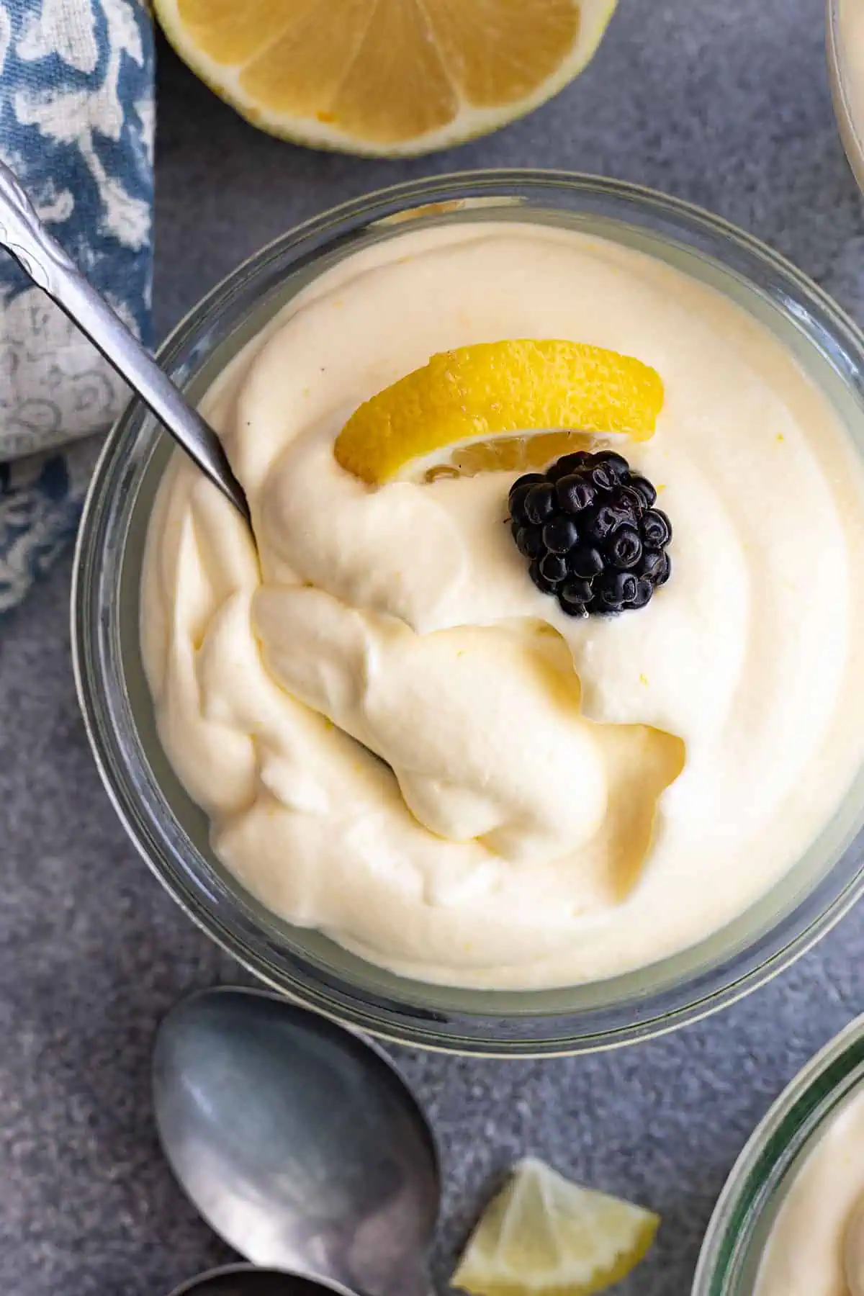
width (the blackberry) - 2.1 centimeters
physical length of the lemon peel on slice located at (x=496, y=403) - 4.6 centimeters
depth reading for the lemon peel on slice located at (x=496, y=403) - 30.1 centimeters
